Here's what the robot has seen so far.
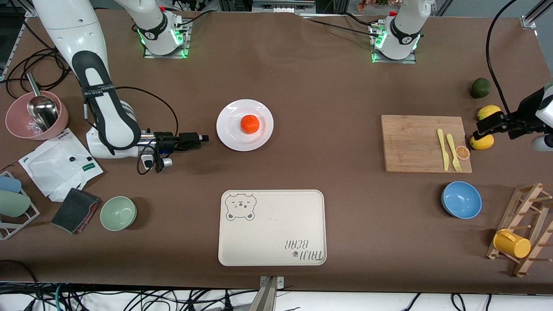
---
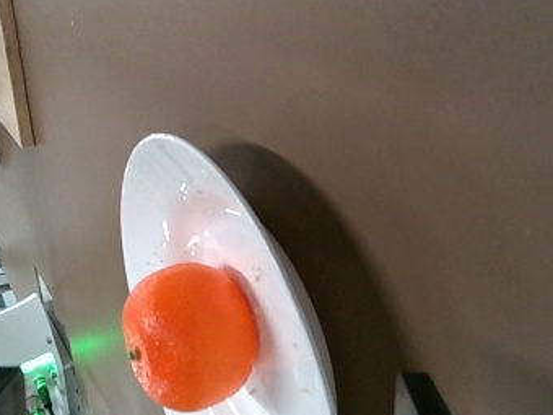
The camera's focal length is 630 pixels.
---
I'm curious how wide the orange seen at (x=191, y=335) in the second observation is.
66 millimetres.
